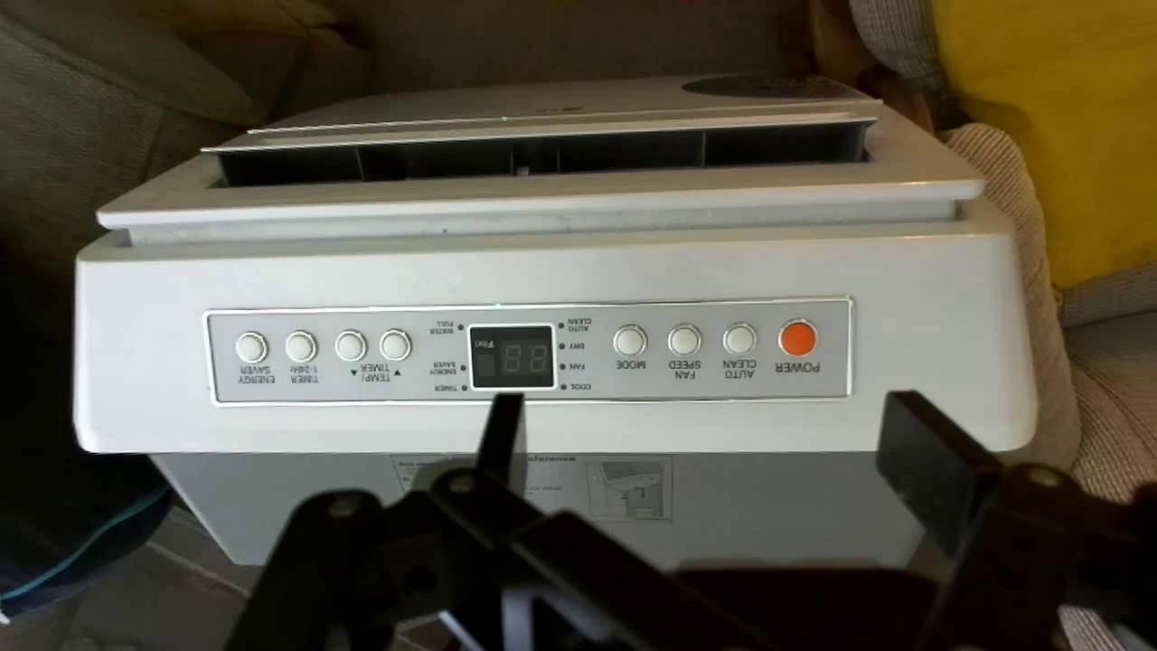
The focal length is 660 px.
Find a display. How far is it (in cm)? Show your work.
Location: (512, 349)
Edge pixels: (471, 357), (554, 357)
Size in pixels = 554 - 471 = 83 px
Physical size ≈ 4.1 cm
Distance = focal length × physical size / size in pixels = 660 × 4.1 / 83 = 32.6 cm
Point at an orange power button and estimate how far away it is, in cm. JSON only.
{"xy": [797, 335], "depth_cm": 31.0}
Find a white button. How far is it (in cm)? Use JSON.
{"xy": [250, 346], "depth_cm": 33.4}
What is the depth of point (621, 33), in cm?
104.3
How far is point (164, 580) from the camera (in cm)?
125.3
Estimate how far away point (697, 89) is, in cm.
51.6
